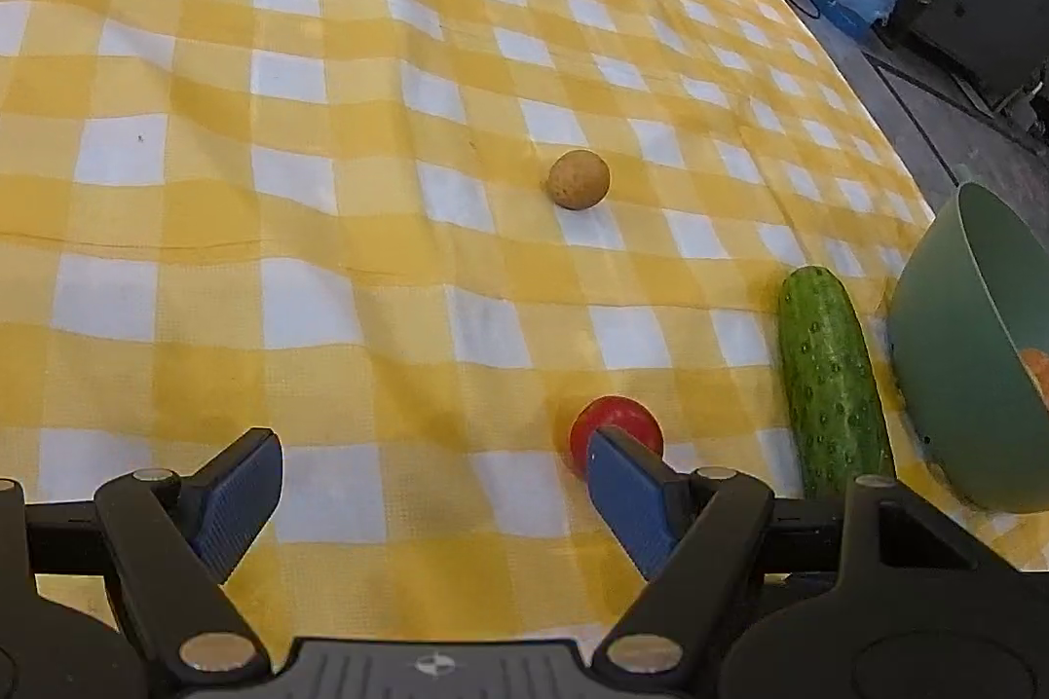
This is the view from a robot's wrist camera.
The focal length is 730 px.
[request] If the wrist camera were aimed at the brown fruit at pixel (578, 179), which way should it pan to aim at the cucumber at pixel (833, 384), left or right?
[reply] Right
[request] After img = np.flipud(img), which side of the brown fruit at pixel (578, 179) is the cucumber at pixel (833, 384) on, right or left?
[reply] Right
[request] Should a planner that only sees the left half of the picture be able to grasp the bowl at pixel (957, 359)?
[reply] No
